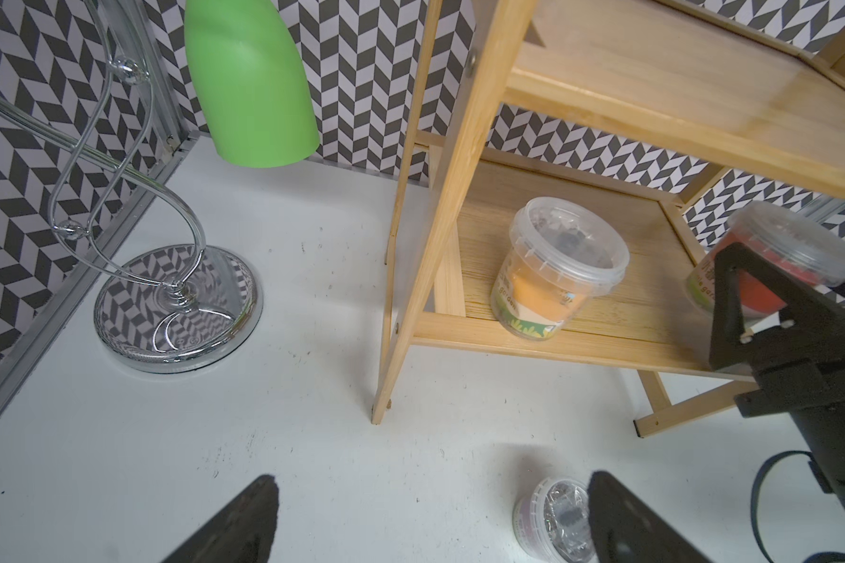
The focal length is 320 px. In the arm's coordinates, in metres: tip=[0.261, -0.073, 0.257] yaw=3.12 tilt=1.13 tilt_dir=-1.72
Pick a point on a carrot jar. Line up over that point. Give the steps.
Carrot jar: at (568, 258)
Going straight down, the gripper lands at: (350, 528)
Offset right in the picture ≈ 0.082 m
Offset up in the picture ≈ 0.099 m
Picture right, in the arm's axes = (cos(yaw), sin(yaw)) = (cos(3.12), sin(3.12)) = (-1.000, 0.022)
Picture up, in the arm's axes = (-sin(yaw), cos(yaw)) = (-0.022, -1.000)
Move = offset right × picture right + offset up × picture up = 0.082 × (-1.000, 0.022) + 0.099 × (-0.022, -1.000) = (-0.084, -0.097) m
Goal = tip + move = (0.261, -0.073) + (-0.084, -0.097) = (0.177, -0.170) m
Length of the move = √((-0.084)² + (-0.097)²) = 0.128 m
Already lined up (within 0.02 m)? 0.128 ≥ 0.02, so no
